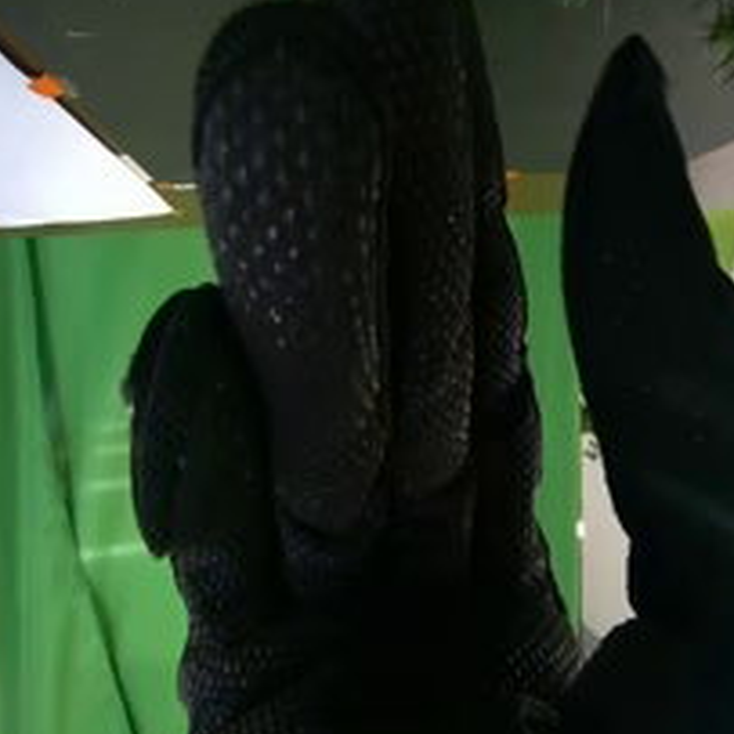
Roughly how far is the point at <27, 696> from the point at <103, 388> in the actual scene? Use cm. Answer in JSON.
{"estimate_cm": 57}
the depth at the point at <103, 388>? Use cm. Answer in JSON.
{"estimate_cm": 123}
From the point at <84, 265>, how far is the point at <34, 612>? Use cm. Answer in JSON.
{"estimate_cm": 61}
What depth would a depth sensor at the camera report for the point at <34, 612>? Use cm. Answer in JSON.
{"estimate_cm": 122}
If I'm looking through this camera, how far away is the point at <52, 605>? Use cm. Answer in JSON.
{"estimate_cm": 123}
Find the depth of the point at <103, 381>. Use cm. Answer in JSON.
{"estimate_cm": 123}
